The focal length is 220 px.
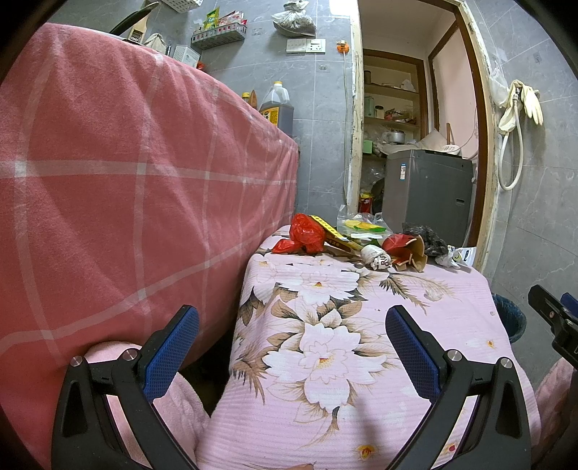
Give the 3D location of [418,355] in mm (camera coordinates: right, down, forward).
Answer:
(52, 45, 71)

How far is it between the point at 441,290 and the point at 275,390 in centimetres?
27.7

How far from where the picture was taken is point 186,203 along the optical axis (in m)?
0.205

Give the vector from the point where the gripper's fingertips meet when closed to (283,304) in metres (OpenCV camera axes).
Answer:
(-0.007, 0.034, 0.111)

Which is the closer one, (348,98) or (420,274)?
(420,274)

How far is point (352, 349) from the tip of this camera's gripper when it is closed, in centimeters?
9.6

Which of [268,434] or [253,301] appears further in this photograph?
[253,301]

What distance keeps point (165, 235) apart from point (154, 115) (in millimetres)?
108

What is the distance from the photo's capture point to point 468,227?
1.073 meters

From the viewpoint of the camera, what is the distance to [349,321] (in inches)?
8.74

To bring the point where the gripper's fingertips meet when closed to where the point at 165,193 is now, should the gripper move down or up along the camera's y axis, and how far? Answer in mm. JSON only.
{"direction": "up", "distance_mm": 79}

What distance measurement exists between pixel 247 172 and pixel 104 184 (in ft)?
0.815

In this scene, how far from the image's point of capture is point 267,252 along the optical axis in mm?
389

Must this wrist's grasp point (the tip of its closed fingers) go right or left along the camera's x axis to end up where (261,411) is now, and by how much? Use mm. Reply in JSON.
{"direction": "left", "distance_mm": 20}

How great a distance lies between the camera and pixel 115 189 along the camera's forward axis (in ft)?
0.388

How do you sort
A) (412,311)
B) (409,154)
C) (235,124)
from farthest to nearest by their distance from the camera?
(409,154) > (235,124) > (412,311)

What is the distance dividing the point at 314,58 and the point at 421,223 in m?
1.055

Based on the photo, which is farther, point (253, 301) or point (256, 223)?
point (256, 223)

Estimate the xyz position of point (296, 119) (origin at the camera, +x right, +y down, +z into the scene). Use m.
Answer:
(0.027, -0.502, 0.797)

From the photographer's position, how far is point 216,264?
0.280 metres

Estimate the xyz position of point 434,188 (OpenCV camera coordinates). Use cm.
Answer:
(85.2, -32.8, 108.1)

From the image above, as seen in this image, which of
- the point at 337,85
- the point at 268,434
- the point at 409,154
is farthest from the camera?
the point at 409,154

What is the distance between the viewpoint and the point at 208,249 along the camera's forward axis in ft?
0.840

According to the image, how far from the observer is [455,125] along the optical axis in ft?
3.892

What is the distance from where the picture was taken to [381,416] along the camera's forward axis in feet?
0.359

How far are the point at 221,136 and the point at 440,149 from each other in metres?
1.775

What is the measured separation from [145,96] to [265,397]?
247 millimetres
